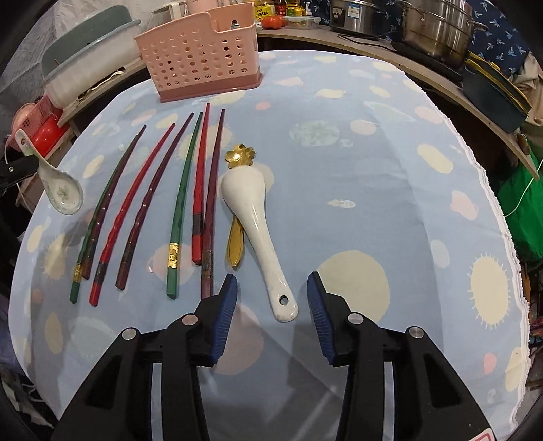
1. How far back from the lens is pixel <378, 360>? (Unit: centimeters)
5.3 centimeters
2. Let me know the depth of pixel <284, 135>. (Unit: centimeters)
20.2 centimeters
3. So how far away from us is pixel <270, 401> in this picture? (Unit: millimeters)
91 millimeters
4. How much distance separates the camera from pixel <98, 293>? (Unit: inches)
5.1 inches
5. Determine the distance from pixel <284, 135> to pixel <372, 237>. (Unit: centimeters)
13.4 centimeters
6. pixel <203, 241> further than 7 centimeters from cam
yes
